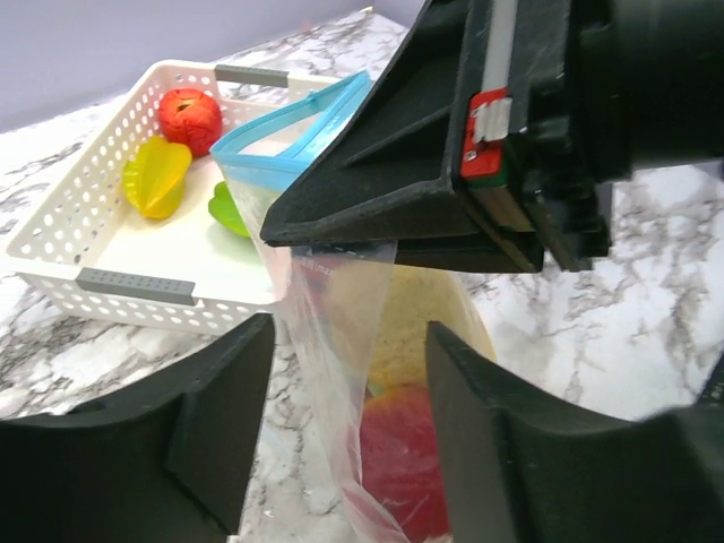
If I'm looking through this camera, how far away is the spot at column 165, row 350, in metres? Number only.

0.356

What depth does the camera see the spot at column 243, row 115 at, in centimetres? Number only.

51.4

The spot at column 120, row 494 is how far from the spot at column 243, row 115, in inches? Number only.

20.2

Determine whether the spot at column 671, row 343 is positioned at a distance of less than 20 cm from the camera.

No

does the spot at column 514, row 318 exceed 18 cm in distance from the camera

Yes

